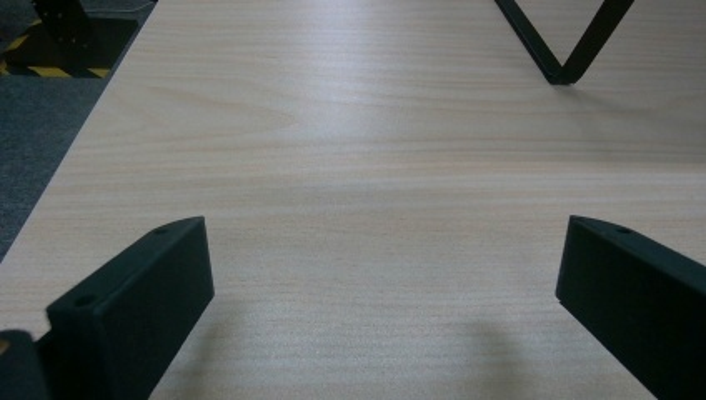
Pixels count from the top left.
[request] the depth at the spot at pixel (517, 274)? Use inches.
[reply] 7in.
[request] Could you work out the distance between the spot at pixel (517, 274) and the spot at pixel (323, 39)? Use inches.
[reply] 9in.
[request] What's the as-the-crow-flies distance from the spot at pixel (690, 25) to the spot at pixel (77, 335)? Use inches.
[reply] 21in.
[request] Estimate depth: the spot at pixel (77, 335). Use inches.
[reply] 2in.
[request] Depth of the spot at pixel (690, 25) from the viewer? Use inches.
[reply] 14in.
